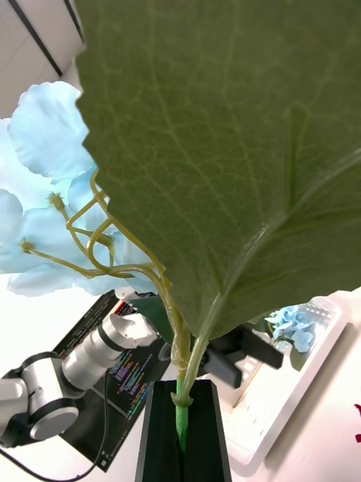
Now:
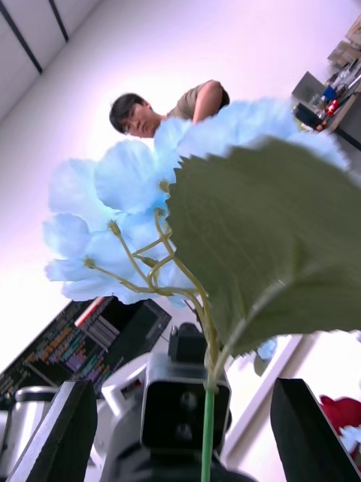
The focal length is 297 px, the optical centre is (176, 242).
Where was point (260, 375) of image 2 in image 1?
[299, 370]
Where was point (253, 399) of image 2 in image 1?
[292, 396]
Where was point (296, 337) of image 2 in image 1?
[338, 328]
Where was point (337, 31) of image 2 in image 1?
out of view
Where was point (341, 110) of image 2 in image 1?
out of view
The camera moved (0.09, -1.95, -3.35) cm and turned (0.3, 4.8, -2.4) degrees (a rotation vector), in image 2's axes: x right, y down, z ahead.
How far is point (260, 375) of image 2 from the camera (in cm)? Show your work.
In image 1: (299, 370)
Lens distortion: small
Corrected for the turn = (299, 370) rotated by (-0.3, -4.8, 2.4) degrees = (266, 372)
Disparity in x = 266 − 260 = 6 px, too small to triangulate
Depth ≈ 64.1 cm
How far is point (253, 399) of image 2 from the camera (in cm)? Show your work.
In image 1: (292, 396)
Lens distortion: small
Corrected for the turn = (292, 396) rotated by (-0.3, -4.8, 2.4) degrees = (258, 398)
Disparity in x = 258 − 253 = 5 px, too small to triangulate
Depth ≈ 55.7 cm
